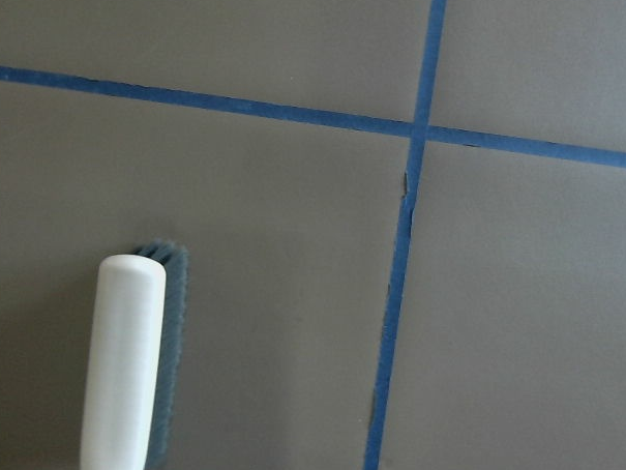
dist the spot at pixel (506,422) to the spot at pixel (321,285)?
(1) 15.8 centimetres (2) 56.5 centimetres (3) 29.9 centimetres (4) 8.4 centimetres
(1)
The spot at pixel (321,285) — depth?
(1) 18.9 centimetres (2) 99.6 centimetres (3) 32.9 centimetres (4) 57.3 centimetres
(3)
Would you say the spot at pixel (265,191) lies more than 50 centimetres from where the camera is?
(1) Yes (2) No
(2)
How far is the spot at pixel (207,65) from me, looking through this camera?
(1) 66.8 centimetres (2) 16.1 centimetres (3) 32.8 centimetres
(3)
Could you check if the spot at pixel (506,422) is closer to the camera than 20 centimetres?
(1) Yes (2) No
(2)
What distance is the spot at pixel (130,169) from the camera at?
(1) 20.7 centimetres (2) 33.1 centimetres
(2)
From the camera, how far is the spot at pixel (292,406)?
(1) 17.1 centimetres (2) 64.7 centimetres (3) 33.2 centimetres (4) 125.8 centimetres
(3)
